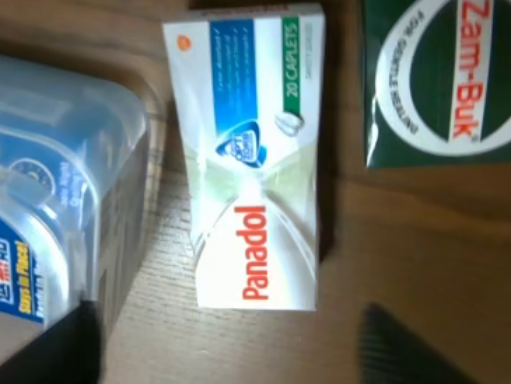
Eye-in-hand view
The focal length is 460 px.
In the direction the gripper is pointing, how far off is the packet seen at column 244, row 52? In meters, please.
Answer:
0.077
